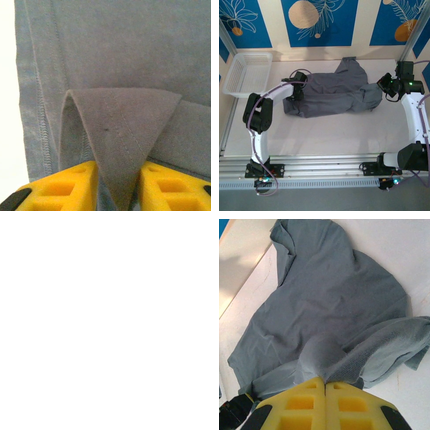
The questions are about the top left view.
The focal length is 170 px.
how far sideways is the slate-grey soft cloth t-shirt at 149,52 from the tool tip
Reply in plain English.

About 2.3 centimetres right.

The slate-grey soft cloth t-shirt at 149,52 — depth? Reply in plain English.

12.1 centimetres from the camera.

